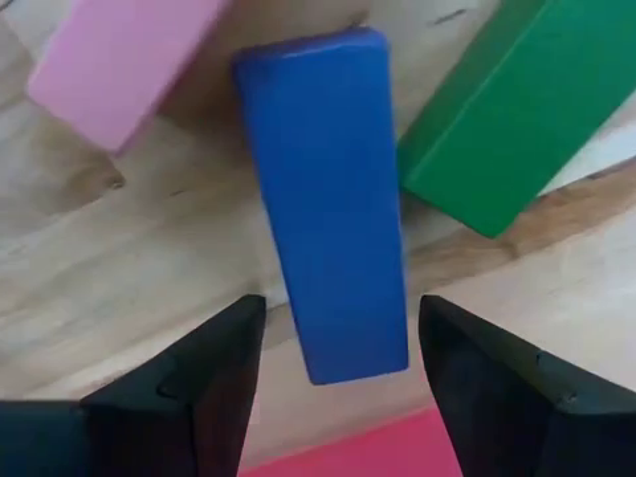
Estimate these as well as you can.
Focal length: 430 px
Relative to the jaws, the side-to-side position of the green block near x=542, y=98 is 28 millimetres to the right.
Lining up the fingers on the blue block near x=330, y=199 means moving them 6 millimetres to the left and 37 millimetres up.
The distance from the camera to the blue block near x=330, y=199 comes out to 73 millimetres.
